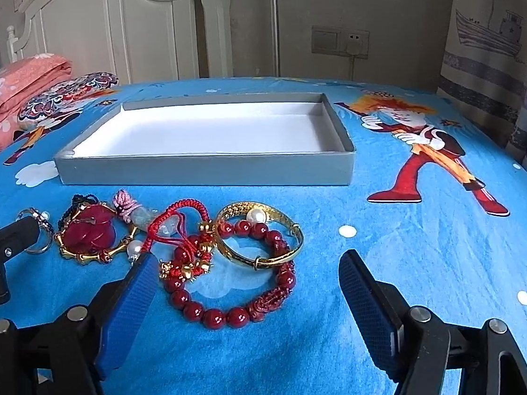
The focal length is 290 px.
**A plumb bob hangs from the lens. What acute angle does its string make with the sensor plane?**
roughly 36°

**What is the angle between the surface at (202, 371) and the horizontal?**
roughly 0°

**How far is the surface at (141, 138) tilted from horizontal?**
roughly 4°

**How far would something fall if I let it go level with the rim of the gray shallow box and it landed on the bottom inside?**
roughly 0.028 metres

